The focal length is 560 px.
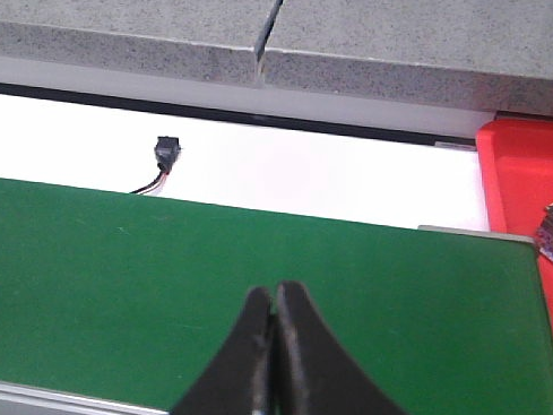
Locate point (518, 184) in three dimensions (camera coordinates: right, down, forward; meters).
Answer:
(0.220, -0.021, 0.511)

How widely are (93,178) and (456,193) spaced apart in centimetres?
33.2

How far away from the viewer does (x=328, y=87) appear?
508 millimetres

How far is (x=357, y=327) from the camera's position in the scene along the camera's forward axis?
1.095 ft

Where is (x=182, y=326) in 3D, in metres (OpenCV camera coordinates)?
(-0.055, 0.070, 0.333)

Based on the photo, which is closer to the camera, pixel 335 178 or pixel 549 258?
pixel 549 258

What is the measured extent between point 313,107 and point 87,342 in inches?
12.59

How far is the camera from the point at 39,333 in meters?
0.329

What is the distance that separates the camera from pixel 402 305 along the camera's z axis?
1.129ft

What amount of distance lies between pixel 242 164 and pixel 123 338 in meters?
0.238

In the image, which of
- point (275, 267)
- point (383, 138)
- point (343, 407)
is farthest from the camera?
point (383, 138)

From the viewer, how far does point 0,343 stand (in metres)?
0.324

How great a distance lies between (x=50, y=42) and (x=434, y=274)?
0.412 metres

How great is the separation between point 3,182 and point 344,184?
0.281m

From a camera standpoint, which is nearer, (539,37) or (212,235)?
(212,235)

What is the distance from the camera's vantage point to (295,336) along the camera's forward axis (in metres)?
0.091

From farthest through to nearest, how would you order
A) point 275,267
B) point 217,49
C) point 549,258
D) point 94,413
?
point 217,49 → point 549,258 → point 275,267 → point 94,413

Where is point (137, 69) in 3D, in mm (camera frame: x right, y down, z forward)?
(-134, -133, 532)

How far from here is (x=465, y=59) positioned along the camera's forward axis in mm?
481

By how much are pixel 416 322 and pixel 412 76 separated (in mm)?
238

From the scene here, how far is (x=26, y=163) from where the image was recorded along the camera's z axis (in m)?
0.529

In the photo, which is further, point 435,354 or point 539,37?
point 539,37

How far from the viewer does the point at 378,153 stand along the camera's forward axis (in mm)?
540
